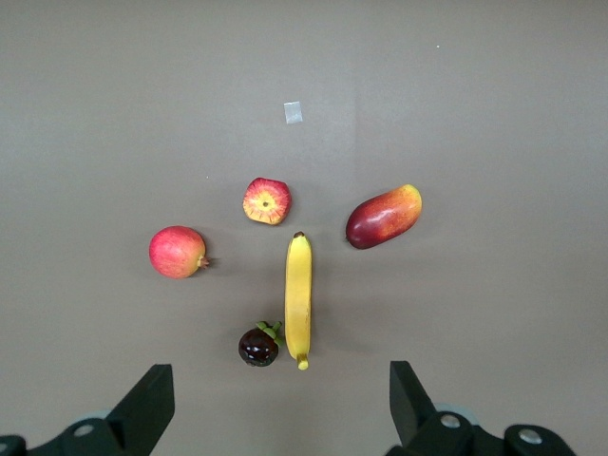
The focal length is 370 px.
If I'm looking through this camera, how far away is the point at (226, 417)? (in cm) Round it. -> 62 cm
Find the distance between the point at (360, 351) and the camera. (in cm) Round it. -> 60 cm
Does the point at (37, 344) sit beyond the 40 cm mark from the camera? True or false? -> true
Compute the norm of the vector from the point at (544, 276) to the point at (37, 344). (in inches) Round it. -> 33 in
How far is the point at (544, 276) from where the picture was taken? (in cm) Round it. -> 57 cm
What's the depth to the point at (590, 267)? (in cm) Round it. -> 57 cm
